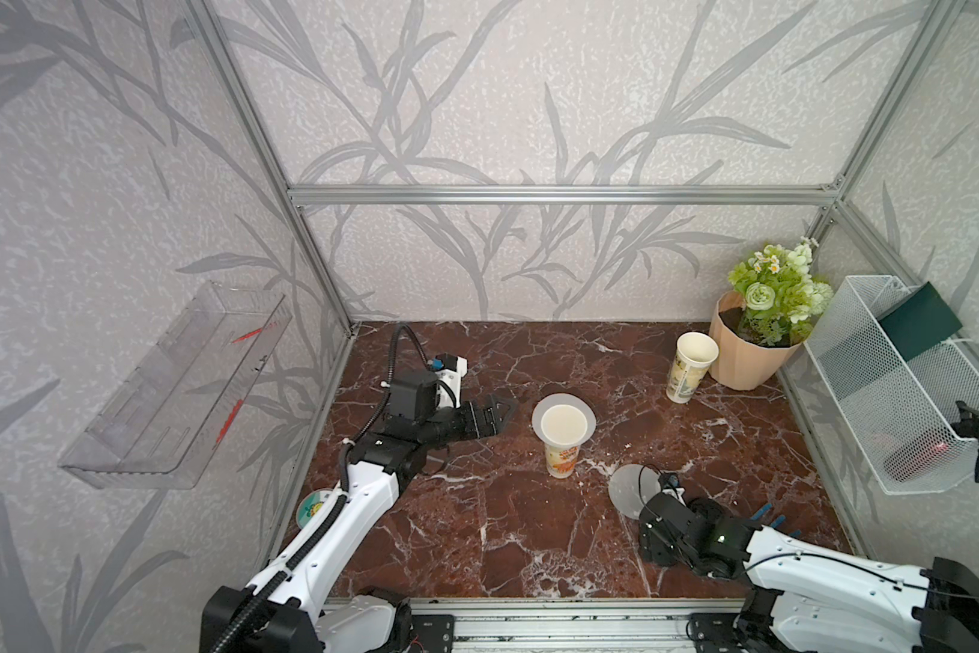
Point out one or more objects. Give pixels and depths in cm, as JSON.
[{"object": "pink flower pot", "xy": [737, 361], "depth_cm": 99.3}, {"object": "green white artificial flowers", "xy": [782, 296], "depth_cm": 87.9}, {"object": "white wire mesh basket", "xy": [915, 400], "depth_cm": 64.5}, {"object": "dark green card", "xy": [918, 322], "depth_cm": 73.5}]
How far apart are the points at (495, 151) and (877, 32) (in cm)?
69.8
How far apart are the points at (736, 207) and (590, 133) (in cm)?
38.3
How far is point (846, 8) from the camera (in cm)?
73.3
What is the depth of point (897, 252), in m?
0.835
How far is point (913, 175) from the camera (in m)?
0.801
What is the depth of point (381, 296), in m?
1.204
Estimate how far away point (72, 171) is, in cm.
54.2
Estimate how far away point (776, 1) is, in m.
0.727
